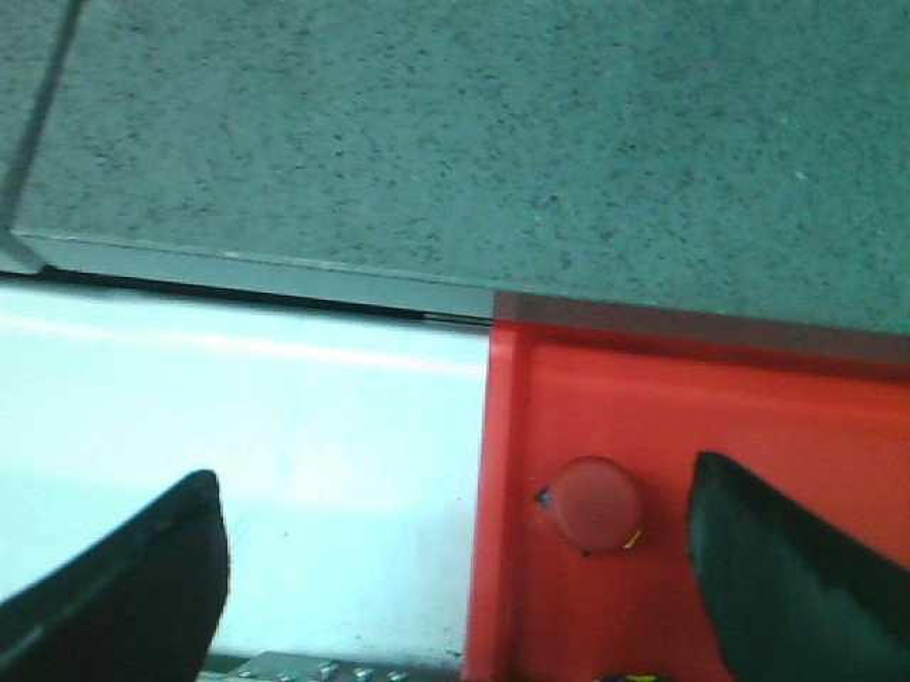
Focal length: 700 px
Q: Give me the width of the domed red button at (592,500), please.
A: 0.085 m
B: 0.039 m
C: 0.018 m
A: B: 0.039 m
Q: What distance is the domed red button at (592,500) from the camera at?
A: 0.603 m
B: 0.280 m
C: 0.131 m
D: 1.295 m
A: B: 0.280 m
Q: how far the domed red button at (592,500) from the red tray at (819,426)
A: 0.160 m
B: 0.032 m
C: 0.094 m
D: 0.055 m
A: A: 0.160 m
